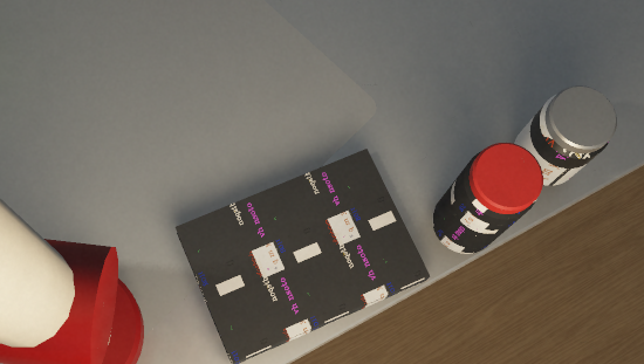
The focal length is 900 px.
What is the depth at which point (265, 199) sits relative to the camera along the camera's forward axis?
819 millimetres

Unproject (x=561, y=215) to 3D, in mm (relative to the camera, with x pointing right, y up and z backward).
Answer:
(465, -66, -1775)

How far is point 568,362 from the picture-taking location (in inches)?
66.57

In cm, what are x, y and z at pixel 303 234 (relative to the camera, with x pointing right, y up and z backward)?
(-1.6, -4.8, -81.3)

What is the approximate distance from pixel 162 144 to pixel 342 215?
0.608ft

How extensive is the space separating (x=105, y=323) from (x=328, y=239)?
0.24m

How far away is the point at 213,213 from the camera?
2.660ft

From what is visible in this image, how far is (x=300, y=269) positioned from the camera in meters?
0.80

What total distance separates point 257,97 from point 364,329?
0.89 metres

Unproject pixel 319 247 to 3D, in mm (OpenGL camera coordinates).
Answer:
(-3, -59, -811)

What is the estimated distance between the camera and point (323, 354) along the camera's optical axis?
165.3 centimetres

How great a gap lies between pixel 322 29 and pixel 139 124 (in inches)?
8.12

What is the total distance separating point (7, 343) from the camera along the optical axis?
22.10 inches

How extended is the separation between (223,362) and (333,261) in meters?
0.13

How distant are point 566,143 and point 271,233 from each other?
26.8 cm

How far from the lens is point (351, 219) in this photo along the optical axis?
821 millimetres

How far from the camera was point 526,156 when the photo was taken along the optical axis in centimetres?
71.8

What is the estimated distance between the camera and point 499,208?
70.6 cm
